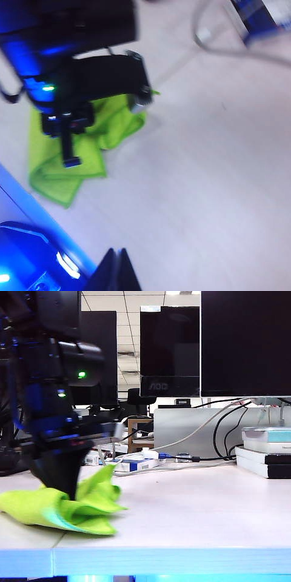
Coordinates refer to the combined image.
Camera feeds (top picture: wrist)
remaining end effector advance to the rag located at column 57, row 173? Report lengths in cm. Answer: 22.3 centimetres
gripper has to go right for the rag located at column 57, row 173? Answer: no
